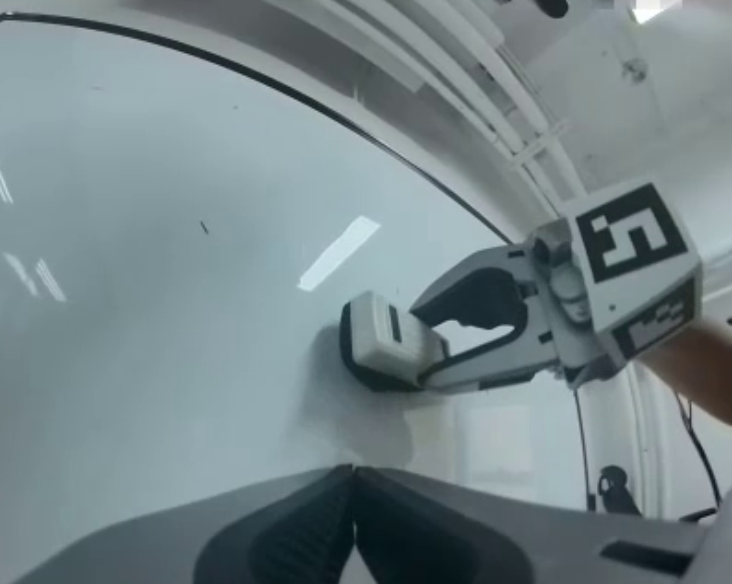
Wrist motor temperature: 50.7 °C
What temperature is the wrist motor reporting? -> The wrist motor is reporting 50.7 °C.
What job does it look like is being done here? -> Wiping a whiteboard
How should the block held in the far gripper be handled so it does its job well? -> Grip it firmly and keep its dark side flat against the surface with light, even pressure.
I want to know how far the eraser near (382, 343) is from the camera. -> 17.1 cm
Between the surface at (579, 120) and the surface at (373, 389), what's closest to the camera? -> the surface at (373, 389)
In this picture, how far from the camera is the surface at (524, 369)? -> 16.2 cm
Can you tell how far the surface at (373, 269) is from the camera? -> 28.6 cm
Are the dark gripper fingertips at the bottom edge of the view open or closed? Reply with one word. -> Closed
